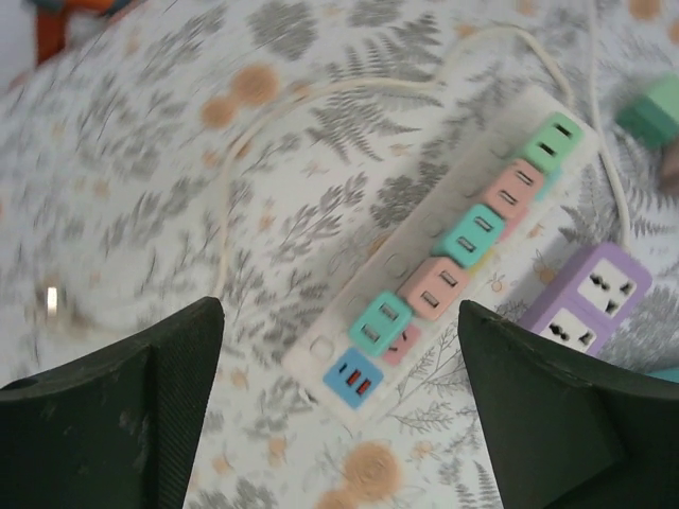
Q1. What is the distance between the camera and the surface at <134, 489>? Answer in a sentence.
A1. The estimated depth of the surface at <134, 489> from the camera is 88 millimeters.

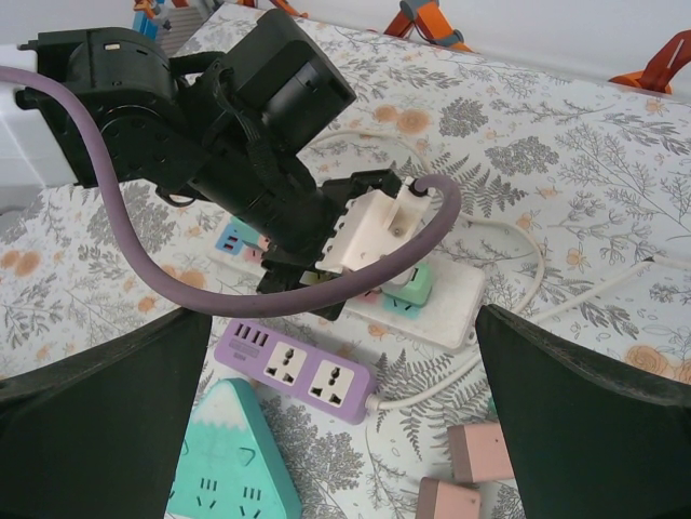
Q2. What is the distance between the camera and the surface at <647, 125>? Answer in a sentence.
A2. The estimated depth of the surface at <647, 125> from the camera is 442 millimeters.

